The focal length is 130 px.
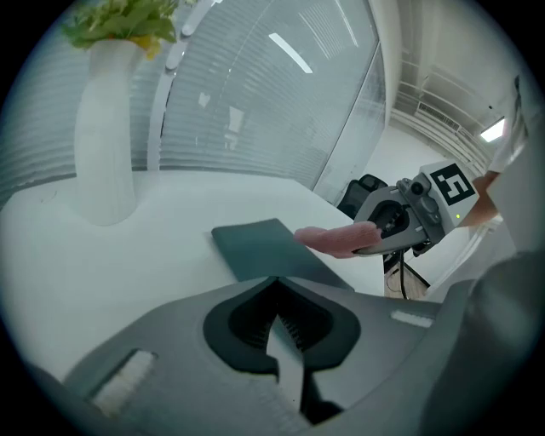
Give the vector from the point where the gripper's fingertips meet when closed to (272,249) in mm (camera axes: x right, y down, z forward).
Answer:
(-11, 6, 113)

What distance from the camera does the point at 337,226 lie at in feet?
1.547

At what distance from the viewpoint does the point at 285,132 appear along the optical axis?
55.3 centimetres

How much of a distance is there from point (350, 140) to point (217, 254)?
1482 millimetres

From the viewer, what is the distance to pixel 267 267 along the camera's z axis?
7.45 inches

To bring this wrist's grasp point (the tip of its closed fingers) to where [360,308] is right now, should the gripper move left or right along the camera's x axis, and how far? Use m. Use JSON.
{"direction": "right", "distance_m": 0.037}

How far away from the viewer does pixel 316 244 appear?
6.41 inches

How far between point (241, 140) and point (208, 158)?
0.143 m

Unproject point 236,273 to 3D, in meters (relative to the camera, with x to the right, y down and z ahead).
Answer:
(-0.050, 0.078, 0.161)

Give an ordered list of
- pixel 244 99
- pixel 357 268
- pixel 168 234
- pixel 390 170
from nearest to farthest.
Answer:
pixel 168 234 → pixel 357 268 → pixel 244 99 → pixel 390 170

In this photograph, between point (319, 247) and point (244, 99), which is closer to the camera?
point (319, 247)

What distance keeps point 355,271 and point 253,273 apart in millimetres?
258

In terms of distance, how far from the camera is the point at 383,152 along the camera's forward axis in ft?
7.363

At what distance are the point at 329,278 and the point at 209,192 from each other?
0.335m

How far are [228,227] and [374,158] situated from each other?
350.5cm

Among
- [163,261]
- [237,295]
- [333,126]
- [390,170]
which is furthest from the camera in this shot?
[390,170]

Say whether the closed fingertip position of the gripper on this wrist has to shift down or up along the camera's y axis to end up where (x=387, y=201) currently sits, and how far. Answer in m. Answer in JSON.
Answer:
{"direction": "up", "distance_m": 0.074}

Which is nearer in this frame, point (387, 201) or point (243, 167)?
point (387, 201)

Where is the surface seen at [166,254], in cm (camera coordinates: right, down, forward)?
(-14.8, 5.3, 14.4)

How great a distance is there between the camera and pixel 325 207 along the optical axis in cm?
60.2

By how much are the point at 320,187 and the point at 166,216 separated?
1.220m

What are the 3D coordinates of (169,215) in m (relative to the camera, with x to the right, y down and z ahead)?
(-0.188, 0.001, 0.195)

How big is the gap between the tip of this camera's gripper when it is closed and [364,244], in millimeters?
94

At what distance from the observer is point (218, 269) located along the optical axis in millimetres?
164

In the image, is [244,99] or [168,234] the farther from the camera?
[244,99]

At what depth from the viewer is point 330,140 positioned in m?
0.857

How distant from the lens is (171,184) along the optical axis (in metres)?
0.266
